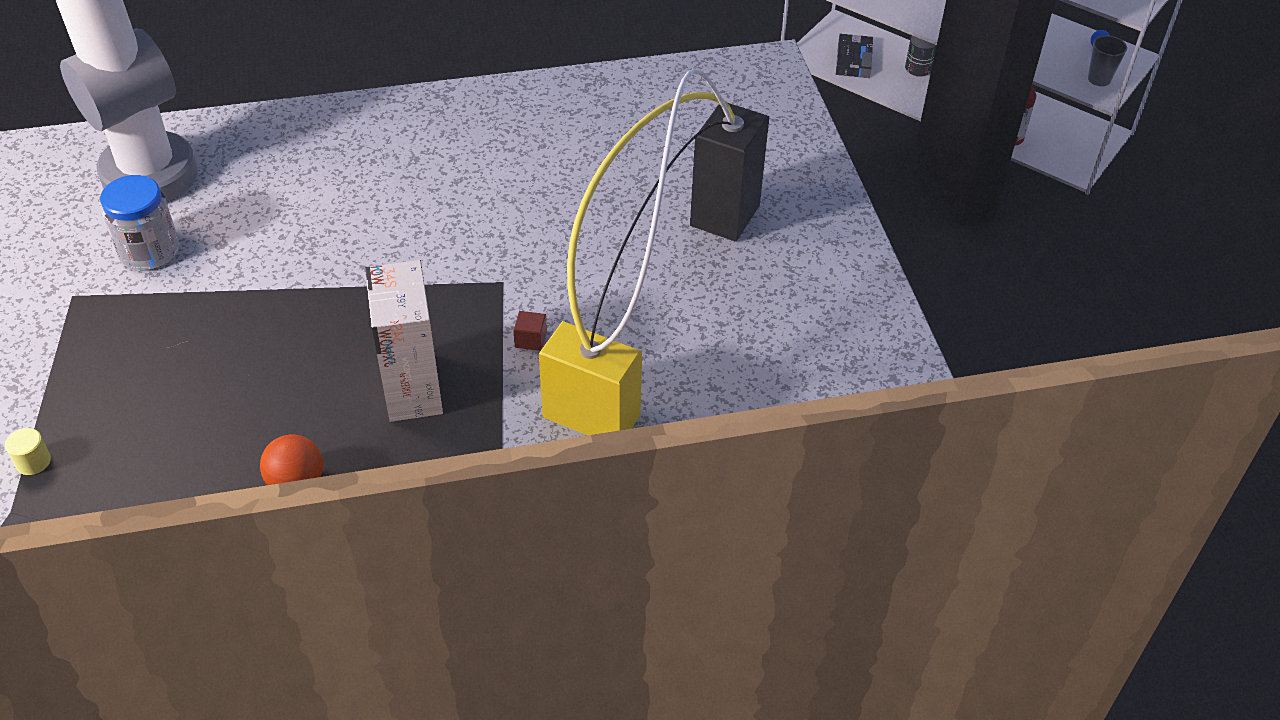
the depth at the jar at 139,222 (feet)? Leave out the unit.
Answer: 5.6
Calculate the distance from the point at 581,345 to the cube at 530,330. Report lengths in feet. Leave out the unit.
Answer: 0.5
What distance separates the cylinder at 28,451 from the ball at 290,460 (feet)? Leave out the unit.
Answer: 1.0
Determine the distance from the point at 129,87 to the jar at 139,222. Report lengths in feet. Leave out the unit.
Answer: 0.6
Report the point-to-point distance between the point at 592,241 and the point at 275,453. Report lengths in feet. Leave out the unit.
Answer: 1.7
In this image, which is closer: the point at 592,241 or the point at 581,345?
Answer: point at 581,345
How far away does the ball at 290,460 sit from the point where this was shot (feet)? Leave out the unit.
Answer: 4.9
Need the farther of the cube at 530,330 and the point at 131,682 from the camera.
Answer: cube at 530,330
